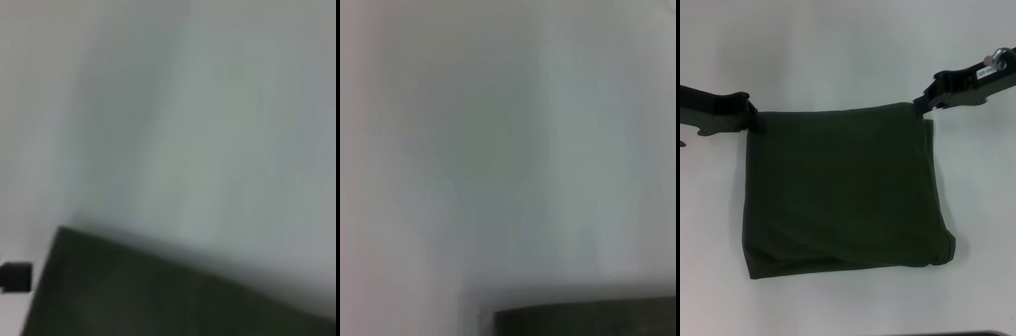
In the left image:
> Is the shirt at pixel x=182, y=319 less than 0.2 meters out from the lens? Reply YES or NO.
NO
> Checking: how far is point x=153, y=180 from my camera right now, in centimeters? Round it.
I'd say 37 centimeters.
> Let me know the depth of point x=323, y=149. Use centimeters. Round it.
30 centimeters.
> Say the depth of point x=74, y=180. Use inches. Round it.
17 inches from the camera.
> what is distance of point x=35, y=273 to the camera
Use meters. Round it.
It's about 0.41 meters away.
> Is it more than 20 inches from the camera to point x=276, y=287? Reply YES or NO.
NO
